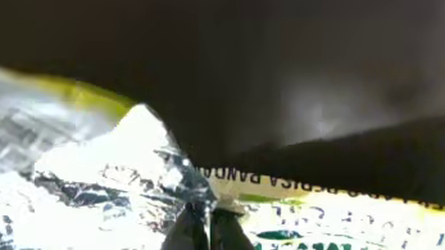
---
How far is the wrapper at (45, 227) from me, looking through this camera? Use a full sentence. The camera sees the wrapper at (45, 227) at a depth of 8.8 centimeters.
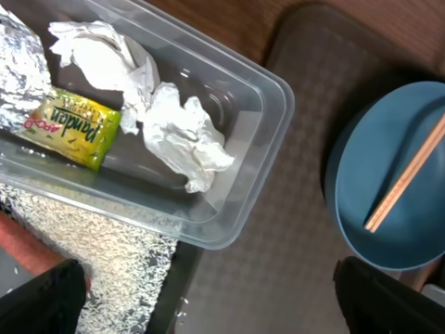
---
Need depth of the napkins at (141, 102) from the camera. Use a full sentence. Relative to the camera, the napkins at (141, 102) sit at a depth of 24.6 centimeters.
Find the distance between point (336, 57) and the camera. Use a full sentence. The camera sees point (336, 57) at a depth of 32.7 centimeters.
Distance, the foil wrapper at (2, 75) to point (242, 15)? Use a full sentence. Measured in 3D, the distance from the foil wrapper at (2, 75) to point (242, 15) is 21.8 centimeters.
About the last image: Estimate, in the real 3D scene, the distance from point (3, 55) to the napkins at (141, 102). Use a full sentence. In the real scene, point (3, 55) and the napkins at (141, 102) are separated by 11.0 centimeters, point to point.
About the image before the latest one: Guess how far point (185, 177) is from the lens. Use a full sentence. The z-distance from the camera to point (185, 177) is 8.6 centimeters.
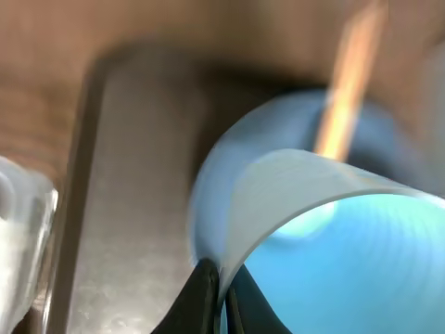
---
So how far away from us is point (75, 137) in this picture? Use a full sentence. The distance from the camera to point (75, 137) is 23.2 centimeters.
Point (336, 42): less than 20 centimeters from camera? no
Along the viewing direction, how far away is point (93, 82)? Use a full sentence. The distance between the camera and point (93, 82) comes out to 23.5 centimeters.
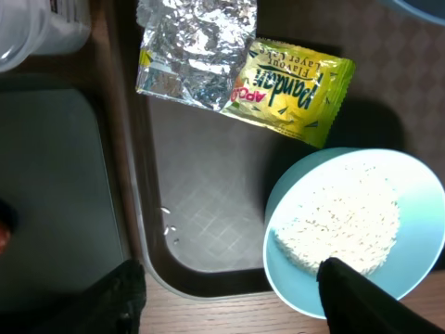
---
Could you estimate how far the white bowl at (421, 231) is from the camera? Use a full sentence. From the look of it, the white bowl at (421, 231) is 19.9 centimeters from the camera.
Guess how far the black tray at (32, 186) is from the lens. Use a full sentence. From the viewpoint of this photo, the black tray at (32, 186) is 19.9 centimeters away.
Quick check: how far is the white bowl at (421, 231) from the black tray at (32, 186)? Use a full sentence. The distance of the white bowl at (421, 231) from the black tray at (32, 186) is about 26.1 centimeters.
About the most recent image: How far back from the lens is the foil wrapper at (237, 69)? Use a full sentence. Looking through the camera, the foil wrapper at (237, 69) is about 18.0 centimeters away.
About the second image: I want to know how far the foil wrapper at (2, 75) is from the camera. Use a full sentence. Looking through the camera, the foil wrapper at (2, 75) is about 22.9 centimeters away.
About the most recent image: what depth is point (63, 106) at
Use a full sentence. The distance between the camera and point (63, 106) comes out to 18.5 centimeters.
